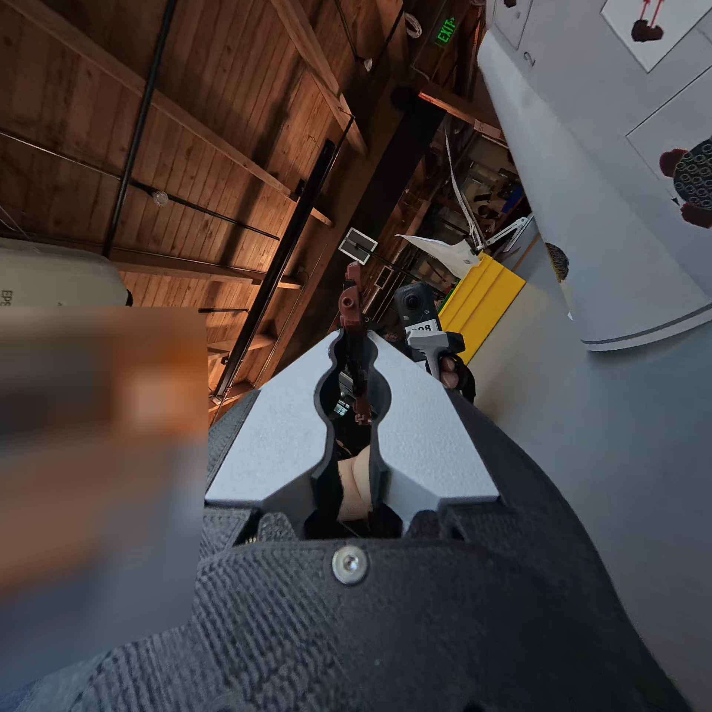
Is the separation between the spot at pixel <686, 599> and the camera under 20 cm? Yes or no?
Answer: yes
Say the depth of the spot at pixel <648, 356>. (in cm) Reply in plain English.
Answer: The estimated depth of the spot at pixel <648, 356> from the camera is 17.0 cm.
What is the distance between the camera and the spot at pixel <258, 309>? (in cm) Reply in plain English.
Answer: Looking through the camera, the spot at pixel <258, 309> is about 447.3 cm away.
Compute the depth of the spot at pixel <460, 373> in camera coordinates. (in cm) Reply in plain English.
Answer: Seen from the camera, the spot at pixel <460, 373> lies at a depth of 30.4 cm.
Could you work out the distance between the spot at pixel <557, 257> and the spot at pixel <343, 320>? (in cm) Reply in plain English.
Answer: The estimated distance from the spot at pixel <343, 320> to the spot at pixel <557, 257> is 14.5 cm.
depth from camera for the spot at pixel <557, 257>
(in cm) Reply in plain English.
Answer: The distance from the camera to the spot at pixel <557, 257> is 18.1 cm.
